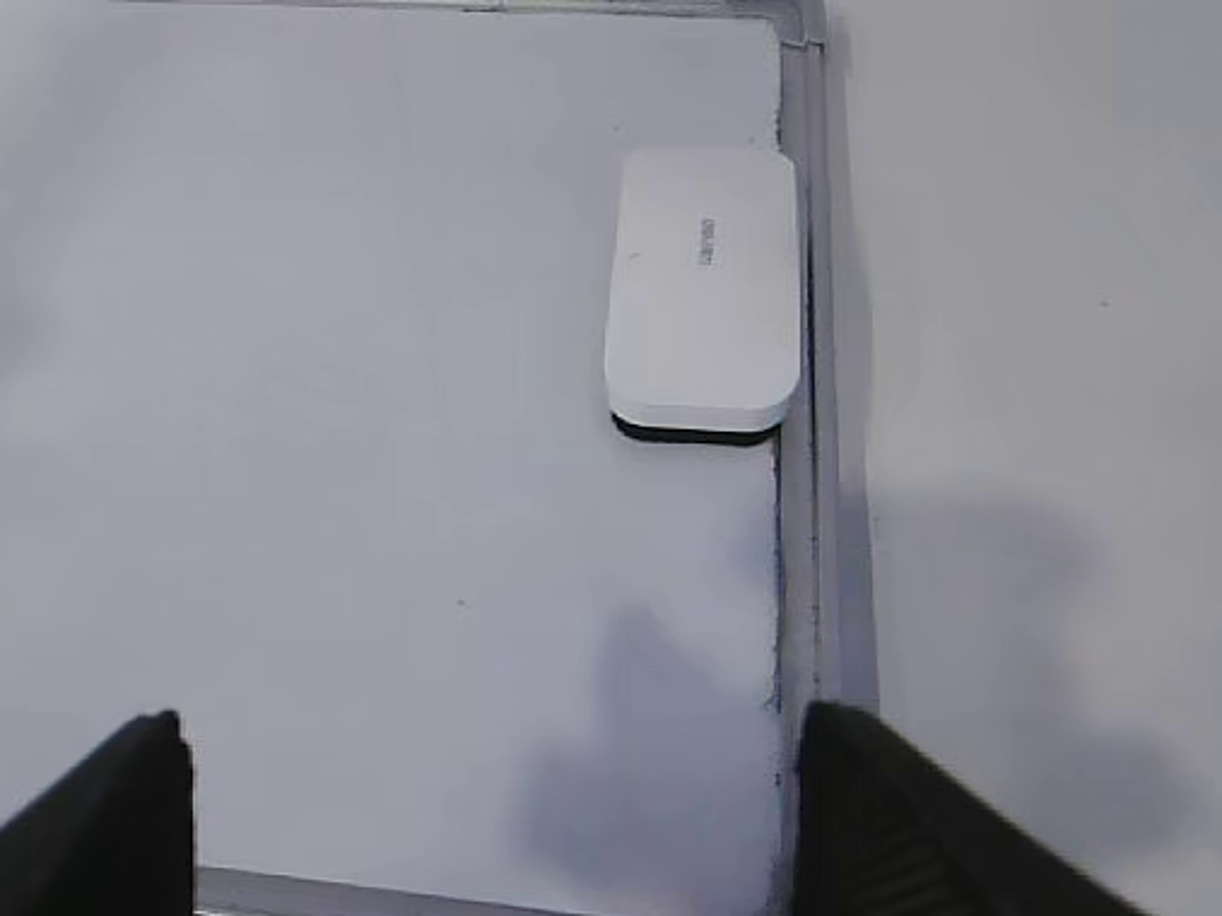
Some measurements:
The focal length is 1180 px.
For the blackboard at <801, 360> to be centred across the width of the image, it must move to the left.
The position of the eraser at <705, 288>, relative to the blackboard at <801, 360> in the camera's left/right, up/down and forward/back directions, is 1.4 inches left, 0.9 inches up and 0.4 inches back.
